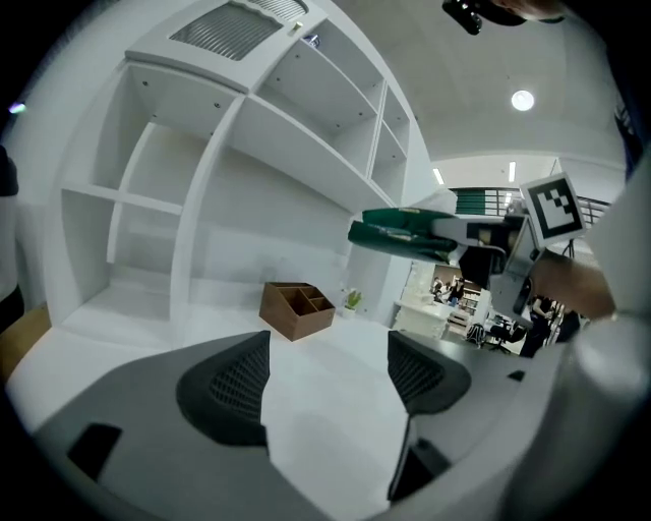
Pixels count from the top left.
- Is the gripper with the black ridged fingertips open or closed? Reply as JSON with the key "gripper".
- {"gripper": "open"}
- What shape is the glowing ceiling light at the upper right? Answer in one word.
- Round
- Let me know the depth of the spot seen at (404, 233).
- Approx. 19.7 centimeters.
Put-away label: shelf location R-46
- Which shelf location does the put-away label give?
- The label gives shelf location R-46.
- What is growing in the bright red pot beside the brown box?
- A small green plant, but its pot is white.
